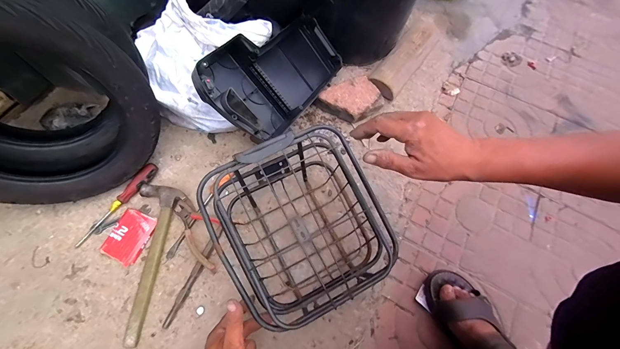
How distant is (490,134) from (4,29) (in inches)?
41.14

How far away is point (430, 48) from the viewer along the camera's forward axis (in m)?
0.84

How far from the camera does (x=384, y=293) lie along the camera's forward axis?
623 mm

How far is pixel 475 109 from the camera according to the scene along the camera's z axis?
848mm

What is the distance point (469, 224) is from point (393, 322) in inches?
12.55

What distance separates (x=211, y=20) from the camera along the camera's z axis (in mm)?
646

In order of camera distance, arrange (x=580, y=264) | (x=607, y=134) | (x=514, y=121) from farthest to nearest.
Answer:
1. (x=514, y=121)
2. (x=580, y=264)
3. (x=607, y=134)

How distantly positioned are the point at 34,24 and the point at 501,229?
1.00m

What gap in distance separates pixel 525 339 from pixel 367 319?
0.36 metres

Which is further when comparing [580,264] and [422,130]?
[580,264]

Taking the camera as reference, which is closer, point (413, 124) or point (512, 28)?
point (413, 124)

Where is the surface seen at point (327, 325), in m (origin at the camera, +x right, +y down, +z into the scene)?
(0.037, 0.312, 0.558)

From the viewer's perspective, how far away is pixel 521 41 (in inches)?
38.43

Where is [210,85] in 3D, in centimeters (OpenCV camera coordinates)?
(-20.0, -17.9, 54.1)

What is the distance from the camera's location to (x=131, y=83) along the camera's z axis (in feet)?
1.59

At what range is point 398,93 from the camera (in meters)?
0.78

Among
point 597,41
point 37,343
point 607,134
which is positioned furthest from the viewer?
point 597,41

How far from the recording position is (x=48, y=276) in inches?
21.70

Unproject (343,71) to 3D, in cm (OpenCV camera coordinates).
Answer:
(10.1, -30.8, 81.3)

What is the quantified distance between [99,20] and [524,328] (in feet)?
3.46

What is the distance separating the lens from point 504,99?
2.859ft

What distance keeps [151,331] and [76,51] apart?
0.52 meters

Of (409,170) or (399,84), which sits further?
(399,84)
